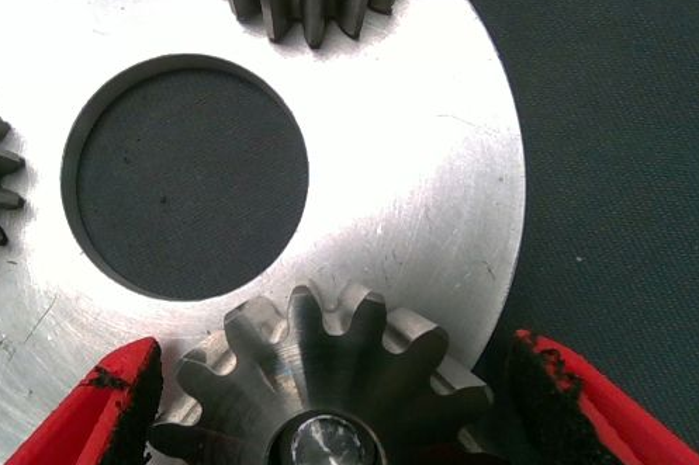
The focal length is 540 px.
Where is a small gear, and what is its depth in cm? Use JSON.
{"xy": [319, 431], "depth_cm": 7.7}
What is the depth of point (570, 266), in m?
0.111
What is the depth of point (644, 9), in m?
0.116
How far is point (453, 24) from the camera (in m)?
0.108
